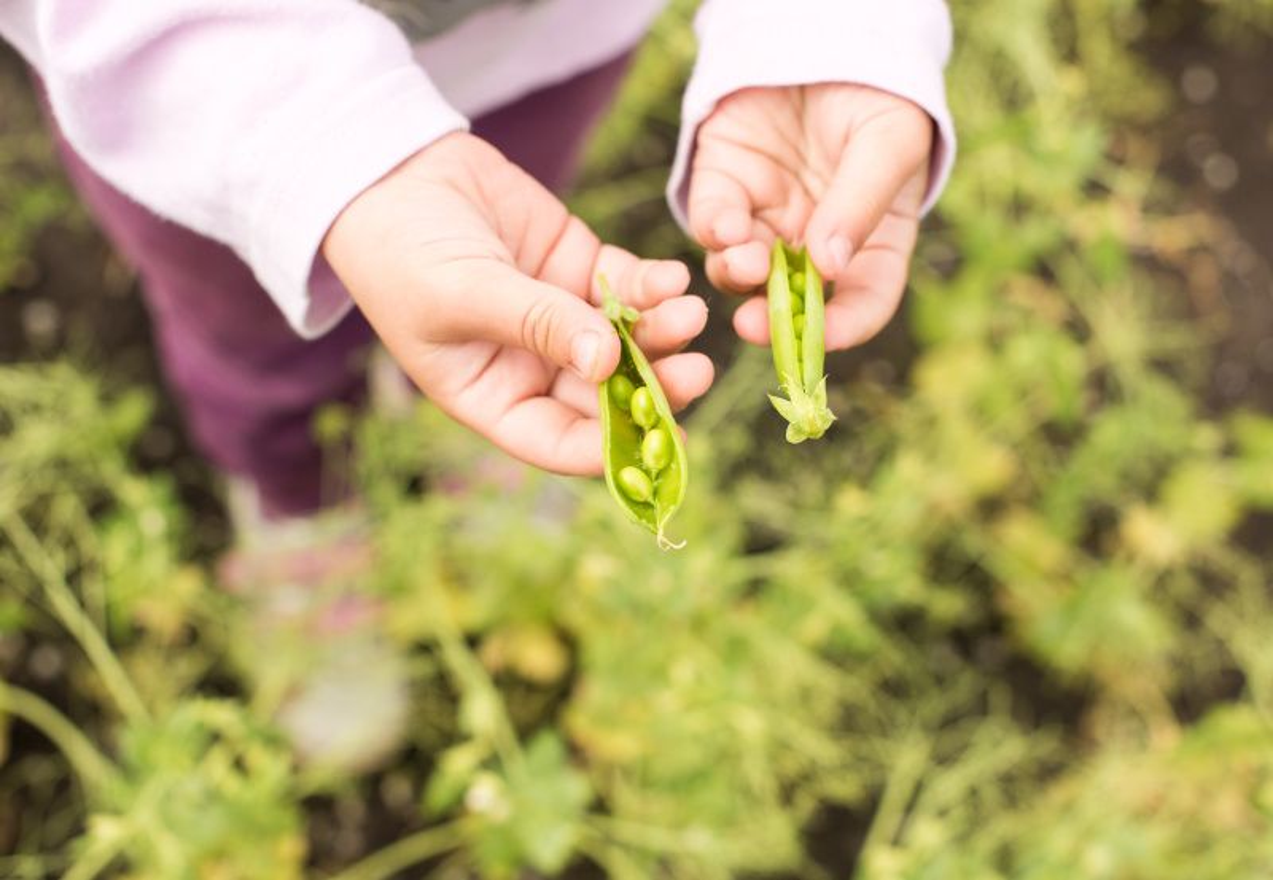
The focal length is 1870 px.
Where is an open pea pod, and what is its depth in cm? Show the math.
Position in the image: (638, 433)
Endpoints: (603, 277), (664, 548)
Apparent size = √((664 − 603)² + (548 − 277)²) = 278 px
Actual size ≈ 7.3 cm
Distance = focal length × actual size ÷ apparent size = 1870 × 7.3 ÷ 278 = 49.1 cm
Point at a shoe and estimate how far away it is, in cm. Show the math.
Position in the image: (315, 634)
Endpoints: (245, 484), (363, 770)
Apparent size = √((363 − 245)² + (770 − 484)²) = 309 px
Actual size ≈ 13.8 cm
Distance = focal length × actual size ÷ apparent size = 1870 × 13.8 ÷ 309 = 83.5 cm
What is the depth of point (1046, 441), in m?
0.996
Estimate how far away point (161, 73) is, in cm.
52.1
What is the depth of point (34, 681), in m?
0.860
